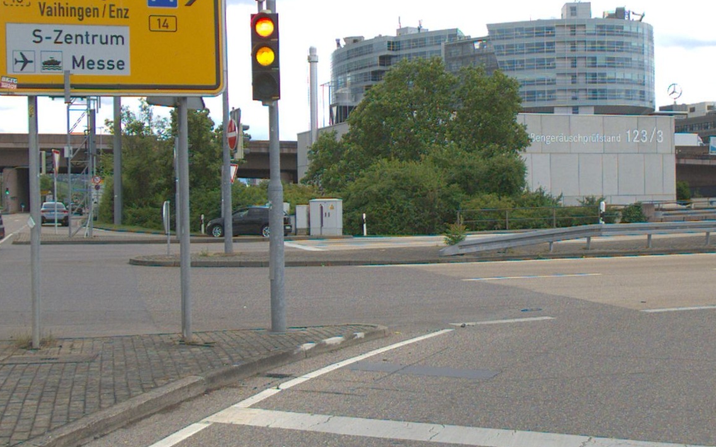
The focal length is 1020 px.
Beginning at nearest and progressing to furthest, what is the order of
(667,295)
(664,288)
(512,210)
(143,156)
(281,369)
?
1. (281,369)
2. (667,295)
3. (664,288)
4. (512,210)
5. (143,156)

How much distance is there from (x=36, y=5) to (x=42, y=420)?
15.7 ft

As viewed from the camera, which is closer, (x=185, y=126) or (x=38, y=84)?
(x=38, y=84)

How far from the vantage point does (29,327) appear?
1267cm

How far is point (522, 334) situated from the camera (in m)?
11.7

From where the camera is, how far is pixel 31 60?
32.1 ft

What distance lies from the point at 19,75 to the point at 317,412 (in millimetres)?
4642

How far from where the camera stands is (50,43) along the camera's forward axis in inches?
389

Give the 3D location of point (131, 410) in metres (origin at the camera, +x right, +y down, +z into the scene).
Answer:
(-1.48, 1.17, 6.77)

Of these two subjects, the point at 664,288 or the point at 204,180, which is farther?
the point at 204,180

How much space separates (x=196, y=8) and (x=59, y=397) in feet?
14.5

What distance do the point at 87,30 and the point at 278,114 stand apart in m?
2.19

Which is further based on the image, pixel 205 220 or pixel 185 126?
pixel 185 126

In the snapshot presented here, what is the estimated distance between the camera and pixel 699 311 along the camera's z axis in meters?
13.8

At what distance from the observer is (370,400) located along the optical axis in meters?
7.62

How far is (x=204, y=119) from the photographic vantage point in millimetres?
56252

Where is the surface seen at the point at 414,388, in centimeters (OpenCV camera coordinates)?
(45, 127, 823)

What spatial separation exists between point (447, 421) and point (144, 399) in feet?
6.81

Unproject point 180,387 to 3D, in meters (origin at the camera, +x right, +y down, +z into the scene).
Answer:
(-1.30, 1.14, 7.54)

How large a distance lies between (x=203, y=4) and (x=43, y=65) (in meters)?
1.65

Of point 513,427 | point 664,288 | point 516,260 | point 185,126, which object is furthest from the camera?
point 185,126

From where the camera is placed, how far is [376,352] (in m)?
10.2

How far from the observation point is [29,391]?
7.44m
